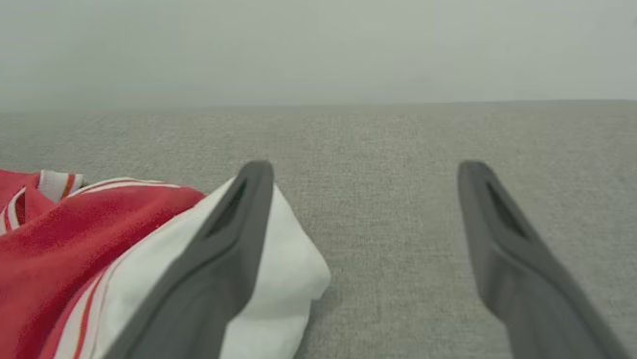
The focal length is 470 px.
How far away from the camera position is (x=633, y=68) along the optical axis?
1.778 ft

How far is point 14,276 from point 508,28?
0.535m

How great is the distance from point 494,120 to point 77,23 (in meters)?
0.512

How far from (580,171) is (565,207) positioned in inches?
1.88

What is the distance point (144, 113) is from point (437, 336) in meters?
0.323

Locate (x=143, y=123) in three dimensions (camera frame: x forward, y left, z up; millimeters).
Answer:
(399, 145, 47)

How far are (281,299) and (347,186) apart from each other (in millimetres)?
114

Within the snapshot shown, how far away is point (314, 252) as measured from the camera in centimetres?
20.5

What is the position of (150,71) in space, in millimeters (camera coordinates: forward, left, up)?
(613, 215, 140)

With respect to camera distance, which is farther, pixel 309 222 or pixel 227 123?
pixel 227 123

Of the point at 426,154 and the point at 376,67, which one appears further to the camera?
the point at 376,67

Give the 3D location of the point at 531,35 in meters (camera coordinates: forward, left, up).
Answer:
(0.534, -0.257, 0.175)

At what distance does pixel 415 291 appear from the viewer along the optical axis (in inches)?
8.81

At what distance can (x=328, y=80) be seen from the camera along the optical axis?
59.6 cm

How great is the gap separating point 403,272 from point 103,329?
0.135m

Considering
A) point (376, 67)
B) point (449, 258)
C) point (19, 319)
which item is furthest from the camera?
point (376, 67)

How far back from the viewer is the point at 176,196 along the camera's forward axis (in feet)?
0.779

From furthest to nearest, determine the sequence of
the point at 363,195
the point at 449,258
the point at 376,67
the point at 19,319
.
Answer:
the point at 376,67 > the point at 363,195 > the point at 449,258 > the point at 19,319

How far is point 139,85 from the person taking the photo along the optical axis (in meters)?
0.626

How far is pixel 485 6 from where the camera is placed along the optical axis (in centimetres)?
52.1

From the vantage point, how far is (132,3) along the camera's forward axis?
56.4 cm

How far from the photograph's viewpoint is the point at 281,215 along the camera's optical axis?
20.7 cm

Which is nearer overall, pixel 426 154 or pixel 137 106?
pixel 426 154
